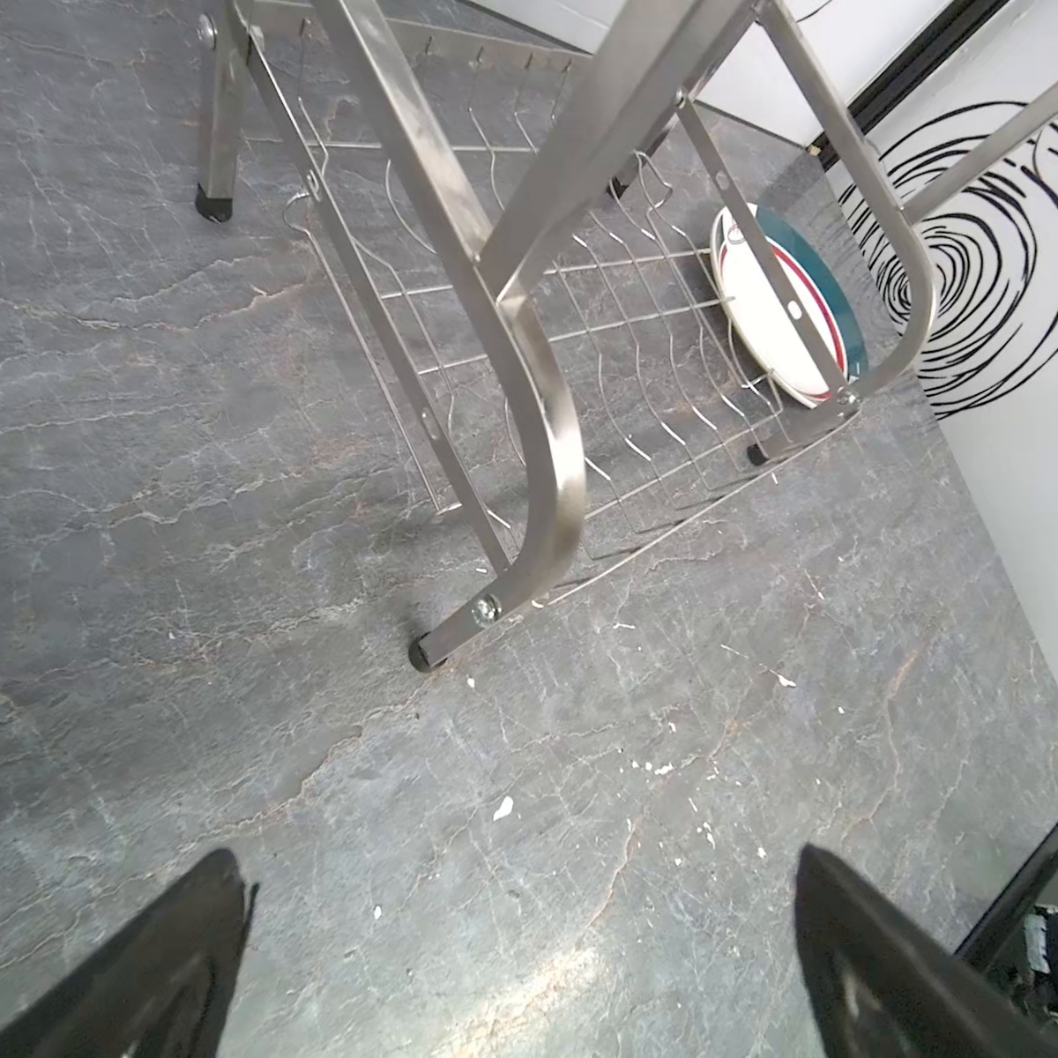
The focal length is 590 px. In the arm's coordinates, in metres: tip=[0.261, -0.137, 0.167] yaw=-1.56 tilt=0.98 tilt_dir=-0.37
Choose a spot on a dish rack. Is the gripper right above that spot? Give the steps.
Dish rack: at (596, 413)
Going straight down, the gripper lands at: (305, 847)
Gap right in the image: about 0.146 m
Gap up in the image: about 0.230 m
Image right, in the arm's axes = (cos(yaw), sin(yaw)) = (cos(-1.56), sin(-1.56)) = (0.011, -1.000)
Image up, in the arm's axes = (-sin(yaw), cos(yaw)) = (1.000, 0.011)
Move = gap right * image right + gap up * image up = 0.146 * (0.011, -1.000) + 0.230 * (1.000, 0.011) = (0.232, -0.143) m
New position = tip + move = (0.261, -0.137) + (0.232, -0.143) = (0.493, -0.280) m
Distance to move = sqrt(0.232^2 + (-0.143)^2) = 0.273 m
Lined up (within 0.02 m)? 0.273 >= 0.02, so no
